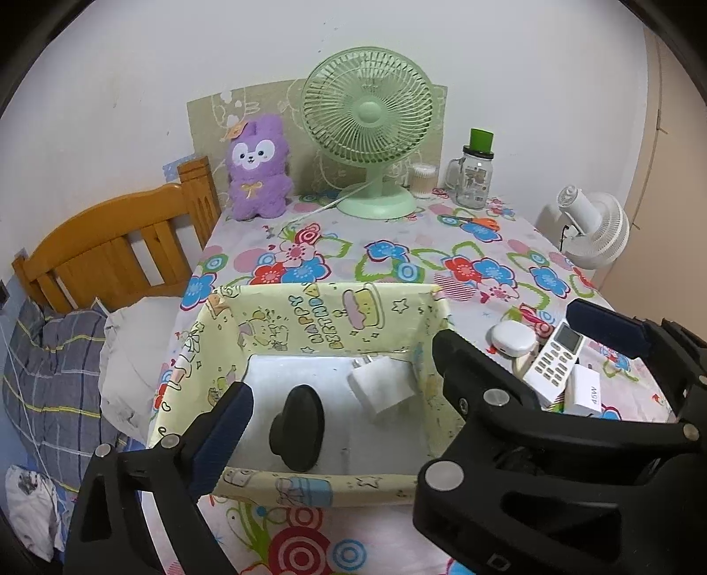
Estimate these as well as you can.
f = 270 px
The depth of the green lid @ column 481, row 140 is 45cm.
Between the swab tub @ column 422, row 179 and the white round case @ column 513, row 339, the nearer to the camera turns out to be the white round case.
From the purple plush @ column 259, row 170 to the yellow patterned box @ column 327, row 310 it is 39cm.
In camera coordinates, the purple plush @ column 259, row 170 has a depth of 46cm.
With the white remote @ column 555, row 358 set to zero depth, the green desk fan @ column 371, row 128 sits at 11cm.
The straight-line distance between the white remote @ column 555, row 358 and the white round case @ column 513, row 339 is 6cm.
